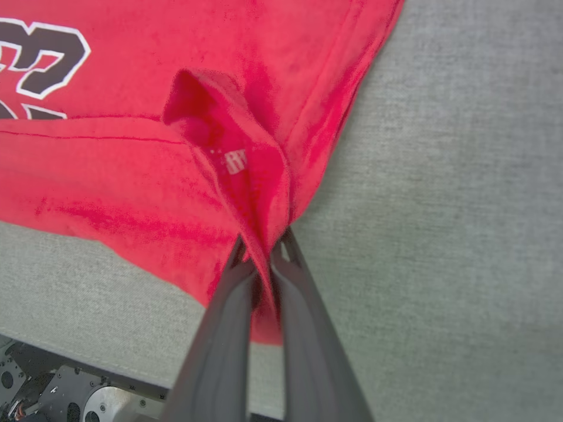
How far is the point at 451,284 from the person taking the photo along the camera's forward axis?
117mm

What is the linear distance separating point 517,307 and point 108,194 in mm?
189

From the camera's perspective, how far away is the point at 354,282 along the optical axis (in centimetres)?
12.3

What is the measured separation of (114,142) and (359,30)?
0.402 ft

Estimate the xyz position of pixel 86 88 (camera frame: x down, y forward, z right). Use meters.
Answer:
(-0.064, 0.139, -0.102)

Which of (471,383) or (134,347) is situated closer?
(471,383)

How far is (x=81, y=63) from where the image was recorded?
0.14 m

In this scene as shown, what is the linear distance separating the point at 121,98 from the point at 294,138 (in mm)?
91

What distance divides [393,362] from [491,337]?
0.04 meters

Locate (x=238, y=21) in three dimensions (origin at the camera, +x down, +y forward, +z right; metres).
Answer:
(-0.086, 0.126, -0.019)

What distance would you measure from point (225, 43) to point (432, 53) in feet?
0.29

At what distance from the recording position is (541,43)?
4.41 inches

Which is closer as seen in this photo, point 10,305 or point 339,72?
point 339,72

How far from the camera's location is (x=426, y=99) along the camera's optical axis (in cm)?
11.7

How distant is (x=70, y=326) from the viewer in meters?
0.15

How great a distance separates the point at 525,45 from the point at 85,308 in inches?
9.46

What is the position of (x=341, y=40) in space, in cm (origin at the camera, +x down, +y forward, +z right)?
(-7.1, 11.8, 2.5)

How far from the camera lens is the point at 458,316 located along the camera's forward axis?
0.384 feet

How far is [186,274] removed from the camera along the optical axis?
13.2 cm

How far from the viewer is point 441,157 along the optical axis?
0.383 feet

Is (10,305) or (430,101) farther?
(10,305)
